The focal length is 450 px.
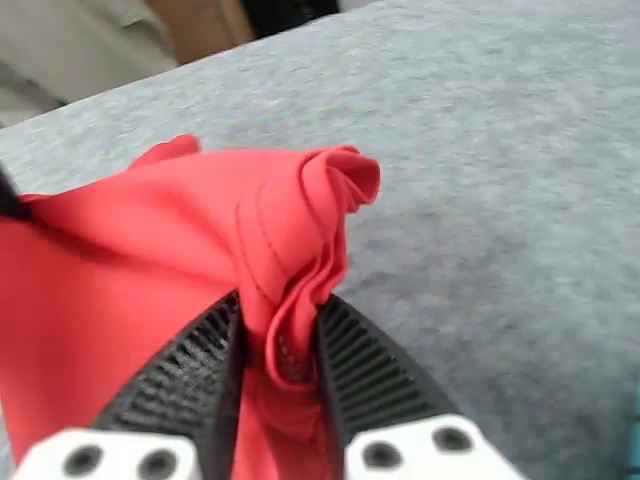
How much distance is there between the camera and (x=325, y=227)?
128 millimetres

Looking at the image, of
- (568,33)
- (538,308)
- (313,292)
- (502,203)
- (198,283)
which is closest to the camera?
(313,292)

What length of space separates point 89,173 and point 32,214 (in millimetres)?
232

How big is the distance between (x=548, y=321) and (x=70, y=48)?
917 mm

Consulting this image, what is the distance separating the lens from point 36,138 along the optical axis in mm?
472

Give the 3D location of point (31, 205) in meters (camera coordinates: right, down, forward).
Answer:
(-0.114, -0.011, 0.185)

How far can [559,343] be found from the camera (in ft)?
0.628

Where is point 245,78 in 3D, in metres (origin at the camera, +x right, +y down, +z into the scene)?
(-0.061, -0.136, 0.401)

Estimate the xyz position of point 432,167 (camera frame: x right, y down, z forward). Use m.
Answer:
(0.071, -0.039, 0.273)

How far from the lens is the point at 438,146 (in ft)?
0.928

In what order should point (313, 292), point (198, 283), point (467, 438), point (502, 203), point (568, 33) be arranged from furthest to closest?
point (568, 33) → point (502, 203) → point (198, 283) → point (313, 292) → point (467, 438)

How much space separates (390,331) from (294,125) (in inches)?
7.23

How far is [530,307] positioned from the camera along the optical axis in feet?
0.670

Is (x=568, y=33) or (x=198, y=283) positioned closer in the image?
(x=198, y=283)

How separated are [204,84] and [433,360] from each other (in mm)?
328

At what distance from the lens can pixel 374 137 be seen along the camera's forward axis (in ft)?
1.000

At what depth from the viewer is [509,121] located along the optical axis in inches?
10.95

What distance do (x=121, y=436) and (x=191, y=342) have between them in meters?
0.033

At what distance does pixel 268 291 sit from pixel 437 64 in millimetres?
268

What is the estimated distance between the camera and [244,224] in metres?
0.130

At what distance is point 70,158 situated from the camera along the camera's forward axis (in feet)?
1.392

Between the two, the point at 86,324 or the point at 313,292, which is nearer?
the point at 313,292
